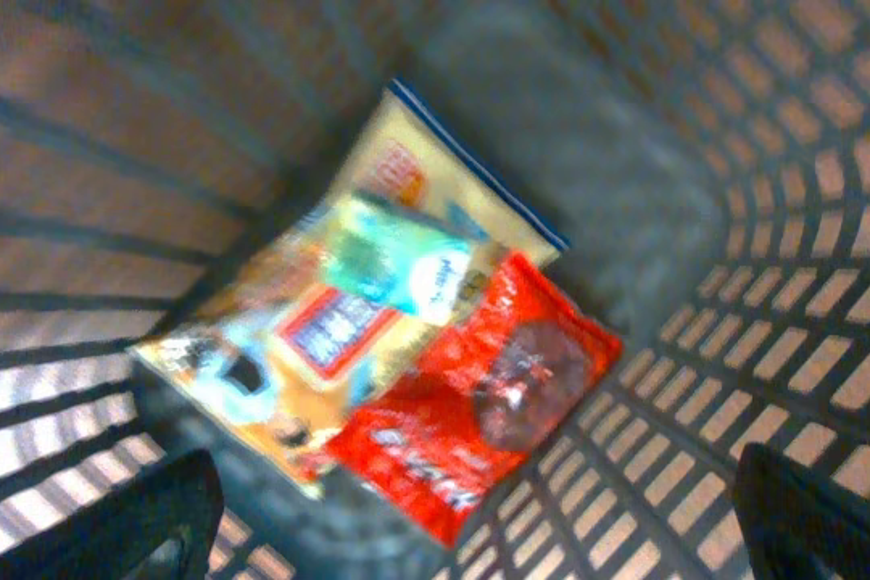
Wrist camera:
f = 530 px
**What's the shiny red packet's width?**
about 8.4 centimeters

**What's the physical length of the shiny red packet?**
about 15.3 centimeters

